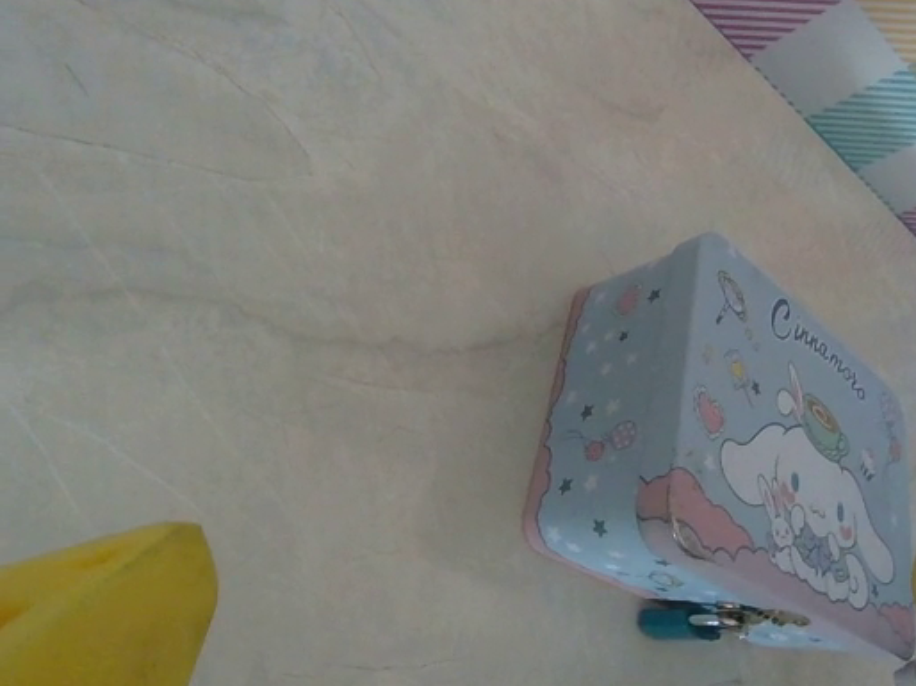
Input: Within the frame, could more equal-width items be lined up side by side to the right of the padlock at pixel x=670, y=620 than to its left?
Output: no
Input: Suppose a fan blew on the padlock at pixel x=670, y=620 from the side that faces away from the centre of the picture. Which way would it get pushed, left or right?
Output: left
